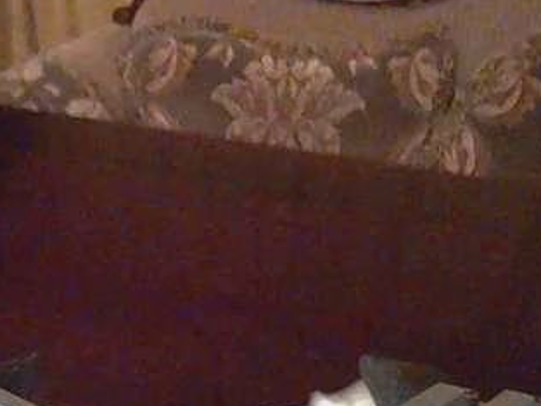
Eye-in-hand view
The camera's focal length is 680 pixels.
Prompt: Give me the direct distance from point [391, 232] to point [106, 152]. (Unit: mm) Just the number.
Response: 216

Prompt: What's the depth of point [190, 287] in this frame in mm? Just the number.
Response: 350

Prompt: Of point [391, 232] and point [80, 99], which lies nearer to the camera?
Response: point [391, 232]

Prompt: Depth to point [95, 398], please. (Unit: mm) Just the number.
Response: 276

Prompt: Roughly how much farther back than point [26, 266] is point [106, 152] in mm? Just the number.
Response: 137

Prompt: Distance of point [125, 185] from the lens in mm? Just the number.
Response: 449

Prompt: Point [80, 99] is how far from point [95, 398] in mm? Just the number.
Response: 1181

